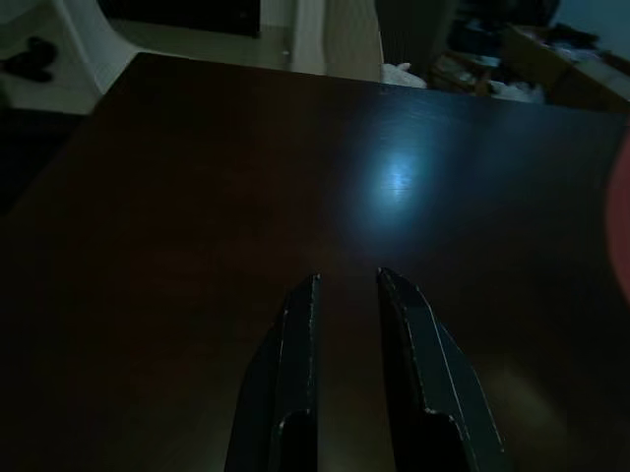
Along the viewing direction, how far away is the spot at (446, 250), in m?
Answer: 0.275
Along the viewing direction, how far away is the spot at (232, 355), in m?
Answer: 0.197
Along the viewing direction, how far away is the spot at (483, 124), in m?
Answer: 0.439
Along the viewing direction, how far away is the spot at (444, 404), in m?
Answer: 0.067
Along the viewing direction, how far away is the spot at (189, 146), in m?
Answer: 0.334
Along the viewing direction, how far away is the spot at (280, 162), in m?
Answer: 0.331
